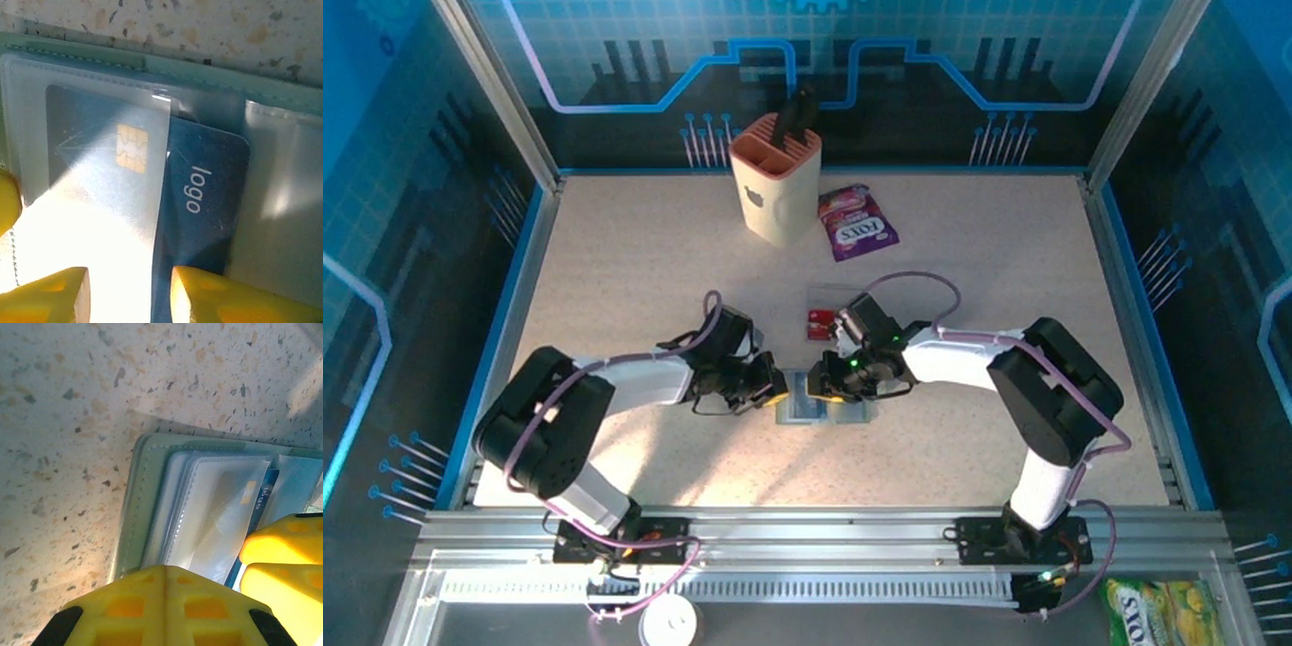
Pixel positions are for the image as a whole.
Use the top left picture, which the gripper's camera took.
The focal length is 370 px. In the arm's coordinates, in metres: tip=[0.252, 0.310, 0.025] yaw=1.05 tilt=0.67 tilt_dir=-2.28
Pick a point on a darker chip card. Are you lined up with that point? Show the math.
Darker chip card: pixel (100, 149)
Going straight down, the gripper lands at: (152, 266)
Offset right in the picture ≈ -0.018 m
Offset up in the picture ≈ 0.029 m
Picture right, in the arm's axes = (cos(yaw), sin(yaw)) = (cos(1.05), sin(1.05)) = (0.498, 0.867)
Picture up, in the arm's axes = (-sin(yaw), cos(yaw)) = (-0.867, 0.498)
Move = offset right × picture right + offset up × picture up = -0.018 × (0.498, 0.867) + 0.029 × (-0.867, 0.498) = (-0.034, -0.001) m
Target = tip + move = (0.252, 0.310) + (-0.034, -0.001) = (0.218, 0.309) m
Distance to move = √((-0.034)² + (-0.001)²) = 0.034 m
Lined up (within 0.02 m)? 0.034 ≥ 0.02, so no
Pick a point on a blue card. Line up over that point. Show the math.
Blue card: pixel (204, 200)
Going straight down, the gripper lands at: (152, 266)
Offset right in the picture ≈ 0.014 m
Offset up in the picture ≈ 0.024 m
Picture right, in the arm's axes = (cos(yaw), sin(yaw)) = (cos(1.05), sin(1.05)) = (0.498, 0.867)
Picture up, in the arm's axes = (-sin(yaw), cos(yaw)) = (-0.867, 0.498)
Move = offset right × picture right + offset up × picture up = 0.014 × (0.498, 0.867) + 0.024 × (-0.867, 0.498) = (-0.014, 0.024) m
Target = tip + move = (0.252, 0.310) + (-0.014, 0.024) = (0.238, 0.334) m
Distance to move = √((-0.014)² + 0.024²) = 0.028 m
Lined up already (within 0.02 m)? 0.028 ≥ 0.02, so no
